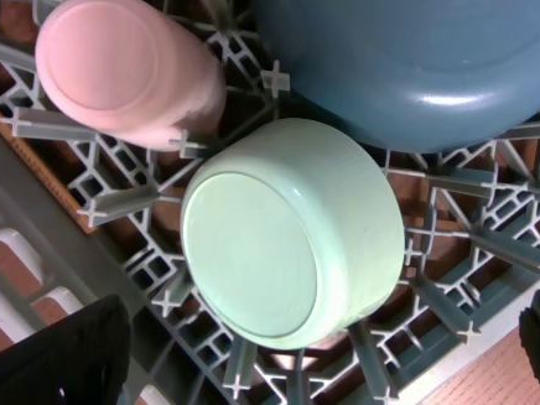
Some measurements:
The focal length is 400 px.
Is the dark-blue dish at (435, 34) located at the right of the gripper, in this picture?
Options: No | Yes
Yes
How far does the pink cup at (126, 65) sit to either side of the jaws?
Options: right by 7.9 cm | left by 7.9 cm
left by 7.9 cm
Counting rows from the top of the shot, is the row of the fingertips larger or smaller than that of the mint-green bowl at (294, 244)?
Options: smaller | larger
larger
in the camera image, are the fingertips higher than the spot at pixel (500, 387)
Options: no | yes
yes
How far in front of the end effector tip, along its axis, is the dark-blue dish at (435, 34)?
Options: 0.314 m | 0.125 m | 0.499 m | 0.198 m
0.125 m
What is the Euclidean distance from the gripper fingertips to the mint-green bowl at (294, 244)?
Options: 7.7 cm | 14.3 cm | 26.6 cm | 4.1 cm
7.7 cm
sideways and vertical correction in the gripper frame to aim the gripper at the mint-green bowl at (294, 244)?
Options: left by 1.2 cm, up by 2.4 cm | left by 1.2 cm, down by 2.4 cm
left by 1.2 cm, down by 2.4 cm
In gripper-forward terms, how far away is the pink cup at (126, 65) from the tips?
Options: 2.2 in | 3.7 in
3.7 in
